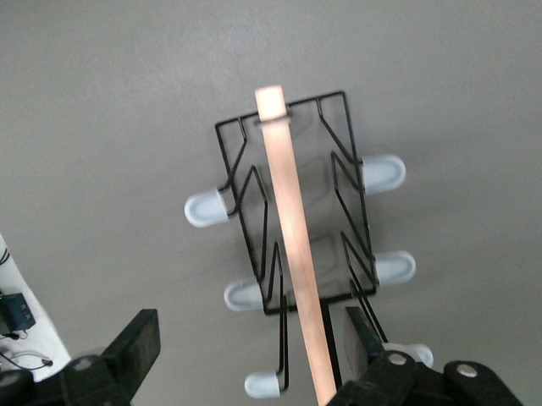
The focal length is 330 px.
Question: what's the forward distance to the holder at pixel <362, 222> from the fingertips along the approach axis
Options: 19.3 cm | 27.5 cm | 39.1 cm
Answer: 19.3 cm

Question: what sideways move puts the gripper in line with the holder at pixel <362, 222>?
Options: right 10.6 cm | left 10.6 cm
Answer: right 10.6 cm

